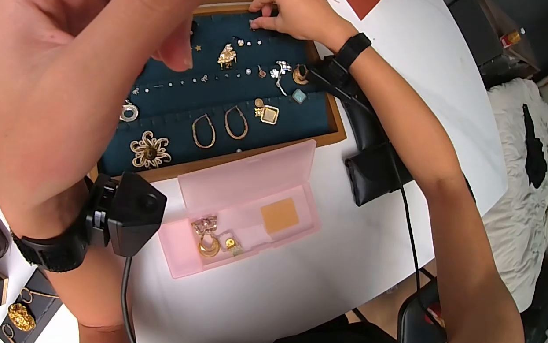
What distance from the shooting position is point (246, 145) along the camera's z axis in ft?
1.187

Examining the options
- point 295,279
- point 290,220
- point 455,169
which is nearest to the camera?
point 455,169

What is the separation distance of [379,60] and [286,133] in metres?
0.168

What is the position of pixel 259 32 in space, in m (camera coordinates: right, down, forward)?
(-0.017, -0.217, 0.386)

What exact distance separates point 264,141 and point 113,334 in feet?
1.008

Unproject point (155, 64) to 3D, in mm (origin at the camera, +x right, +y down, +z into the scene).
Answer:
(-158, -145, 321)

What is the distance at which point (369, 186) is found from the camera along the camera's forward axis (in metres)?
0.407

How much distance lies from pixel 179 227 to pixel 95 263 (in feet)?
0.505

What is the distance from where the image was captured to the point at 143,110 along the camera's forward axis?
0.314m

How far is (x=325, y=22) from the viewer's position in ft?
0.977

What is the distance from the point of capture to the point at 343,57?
30.6 centimetres

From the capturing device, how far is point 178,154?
329 millimetres

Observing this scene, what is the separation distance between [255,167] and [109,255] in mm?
222

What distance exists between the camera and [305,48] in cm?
40.2

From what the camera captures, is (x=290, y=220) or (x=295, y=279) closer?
(x=295, y=279)

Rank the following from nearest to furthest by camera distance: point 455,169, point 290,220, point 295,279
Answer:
point 455,169 → point 295,279 → point 290,220

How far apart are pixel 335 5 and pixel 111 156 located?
506 millimetres

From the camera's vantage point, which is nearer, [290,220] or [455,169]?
[455,169]

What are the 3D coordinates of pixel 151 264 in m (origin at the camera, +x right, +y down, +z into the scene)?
(-0.156, 0.125, 0.315)

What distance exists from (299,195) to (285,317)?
18.4cm

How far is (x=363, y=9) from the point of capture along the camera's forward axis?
0.469 meters

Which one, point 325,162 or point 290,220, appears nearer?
point 325,162

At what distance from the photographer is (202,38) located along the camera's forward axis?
35.3 cm
